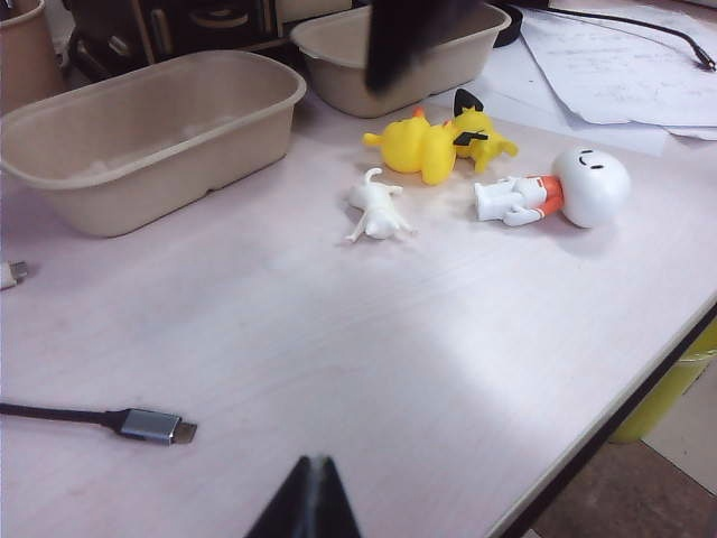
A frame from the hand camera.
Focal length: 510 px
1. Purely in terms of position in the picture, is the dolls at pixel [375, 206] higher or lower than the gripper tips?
In the picture, the dolls at pixel [375, 206] appears higher than the gripper tips.
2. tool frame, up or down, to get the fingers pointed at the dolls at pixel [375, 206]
It's down.
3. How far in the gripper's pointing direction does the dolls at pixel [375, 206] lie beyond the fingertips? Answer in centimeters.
It's 22.6cm.
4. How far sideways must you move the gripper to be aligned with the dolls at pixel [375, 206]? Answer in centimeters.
Should be 1.2cm to the right.
